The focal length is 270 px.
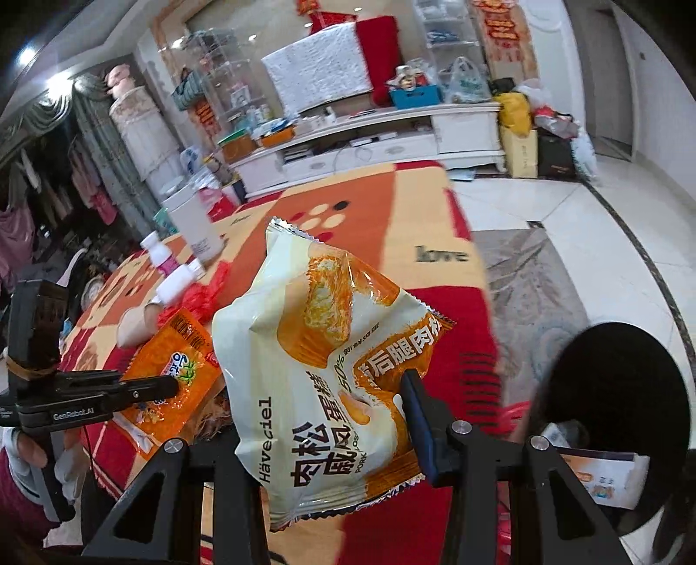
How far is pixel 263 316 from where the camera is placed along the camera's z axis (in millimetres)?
70

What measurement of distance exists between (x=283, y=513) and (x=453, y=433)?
0.195ft

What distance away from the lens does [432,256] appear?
0.894 feet

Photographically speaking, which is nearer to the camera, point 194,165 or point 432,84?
point 432,84

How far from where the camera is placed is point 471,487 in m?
0.051

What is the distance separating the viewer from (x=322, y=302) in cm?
8.9

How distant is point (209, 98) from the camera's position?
4.899ft

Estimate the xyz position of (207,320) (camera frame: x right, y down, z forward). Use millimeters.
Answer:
(-187, 15, 316)

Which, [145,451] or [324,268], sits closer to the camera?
[324,268]

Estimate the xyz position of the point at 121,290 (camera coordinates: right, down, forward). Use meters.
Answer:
(-0.694, -0.058, 0.595)

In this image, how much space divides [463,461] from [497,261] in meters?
1.016

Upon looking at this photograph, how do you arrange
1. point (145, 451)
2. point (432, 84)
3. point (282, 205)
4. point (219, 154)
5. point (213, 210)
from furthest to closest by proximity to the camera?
point (219, 154), point (213, 210), point (432, 84), point (282, 205), point (145, 451)

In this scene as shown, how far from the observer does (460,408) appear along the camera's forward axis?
0.164 m

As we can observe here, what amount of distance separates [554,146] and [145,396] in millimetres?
1981

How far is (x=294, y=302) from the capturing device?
0.080 m

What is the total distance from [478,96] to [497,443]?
5.717ft

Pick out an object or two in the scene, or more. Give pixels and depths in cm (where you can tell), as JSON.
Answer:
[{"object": "orange packet", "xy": [183, 361], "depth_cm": 18.1}, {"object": "tall white container", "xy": [196, 222], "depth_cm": 41.7}, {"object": "black round bin", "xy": [609, 413]}, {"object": "small box", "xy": [600, 478]}, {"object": "white cabinet", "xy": [370, 144], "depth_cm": 147.1}]

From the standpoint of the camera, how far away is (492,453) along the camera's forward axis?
6.2 cm
